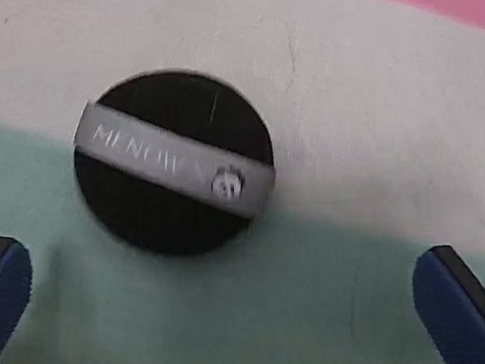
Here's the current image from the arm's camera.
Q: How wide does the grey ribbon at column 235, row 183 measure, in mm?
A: Looks like 14 millimeters.
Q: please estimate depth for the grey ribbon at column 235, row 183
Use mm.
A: I'd say 122 millimeters.
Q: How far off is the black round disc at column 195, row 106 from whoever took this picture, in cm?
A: Roughly 13 centimeters from the viewpoint.
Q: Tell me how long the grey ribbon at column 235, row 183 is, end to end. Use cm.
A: 5 centimeters.
